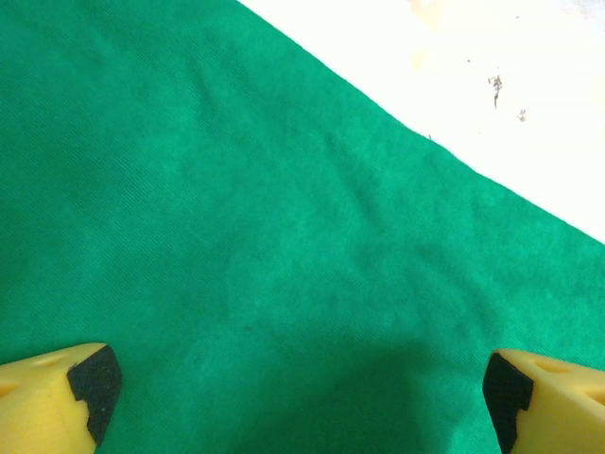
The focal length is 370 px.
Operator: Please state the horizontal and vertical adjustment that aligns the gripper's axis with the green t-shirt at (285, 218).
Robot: left 4 millimeters, up 26 millimeters
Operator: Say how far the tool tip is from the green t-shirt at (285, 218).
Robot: 42 millimeters
